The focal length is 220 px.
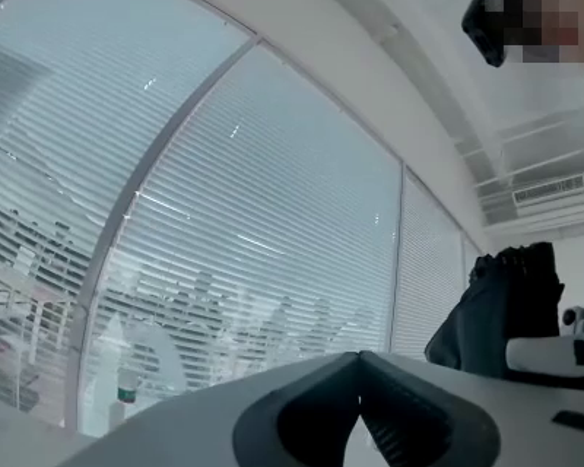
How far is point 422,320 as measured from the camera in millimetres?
1083

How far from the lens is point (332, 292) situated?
0.84 m

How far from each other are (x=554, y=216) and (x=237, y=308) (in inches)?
133.70

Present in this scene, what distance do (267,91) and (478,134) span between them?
252.3 cm

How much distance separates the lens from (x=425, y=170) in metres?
1.55

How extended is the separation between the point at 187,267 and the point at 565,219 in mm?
3632

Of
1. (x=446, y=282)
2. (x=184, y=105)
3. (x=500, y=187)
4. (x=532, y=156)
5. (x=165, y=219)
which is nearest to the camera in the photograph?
(x=165, y=219)

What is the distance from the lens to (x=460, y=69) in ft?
4.83

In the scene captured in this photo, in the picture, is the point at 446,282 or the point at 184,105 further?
the point at 446,282

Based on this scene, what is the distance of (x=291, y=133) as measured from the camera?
93.6 centimetres

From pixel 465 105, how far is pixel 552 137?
1262 mm

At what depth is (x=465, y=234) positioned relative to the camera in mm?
1795

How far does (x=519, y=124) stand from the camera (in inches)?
60.09

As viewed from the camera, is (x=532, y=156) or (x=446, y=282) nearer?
(x=446, y=282)

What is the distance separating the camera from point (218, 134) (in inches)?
30.55

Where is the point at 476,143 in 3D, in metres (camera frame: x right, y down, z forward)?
(2.226, -1.237, 2.059)

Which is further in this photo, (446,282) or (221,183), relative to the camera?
(446,282)

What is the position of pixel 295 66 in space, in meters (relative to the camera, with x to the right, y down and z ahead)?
(-0.030, -0.868, 1.040)

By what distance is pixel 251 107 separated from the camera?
2.849 feet

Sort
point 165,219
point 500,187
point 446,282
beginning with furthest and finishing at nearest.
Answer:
1. point 500,187
2. point 446,282
3. point 165,219

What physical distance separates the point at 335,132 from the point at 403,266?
82.1 cm

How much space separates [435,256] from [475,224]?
1422 millimetres

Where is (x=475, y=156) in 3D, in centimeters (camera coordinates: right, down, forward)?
(232.3, -111.1, 218.9)
